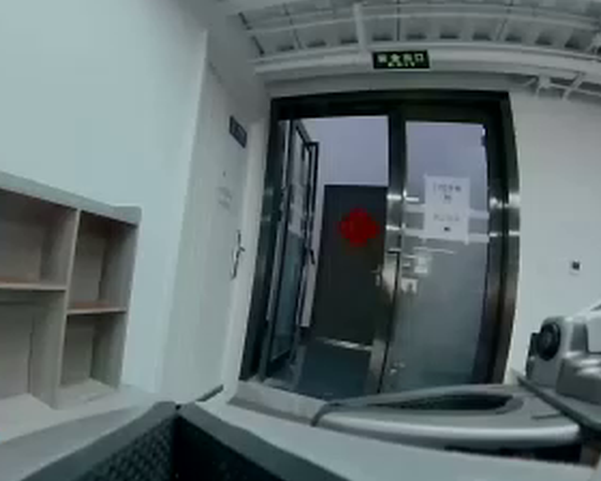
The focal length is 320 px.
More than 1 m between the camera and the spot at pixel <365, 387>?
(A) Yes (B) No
A
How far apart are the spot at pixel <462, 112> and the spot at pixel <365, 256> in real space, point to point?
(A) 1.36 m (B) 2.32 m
A
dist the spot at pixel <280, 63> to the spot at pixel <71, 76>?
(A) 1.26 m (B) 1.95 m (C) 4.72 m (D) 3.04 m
B
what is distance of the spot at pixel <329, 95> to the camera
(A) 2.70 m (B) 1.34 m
A
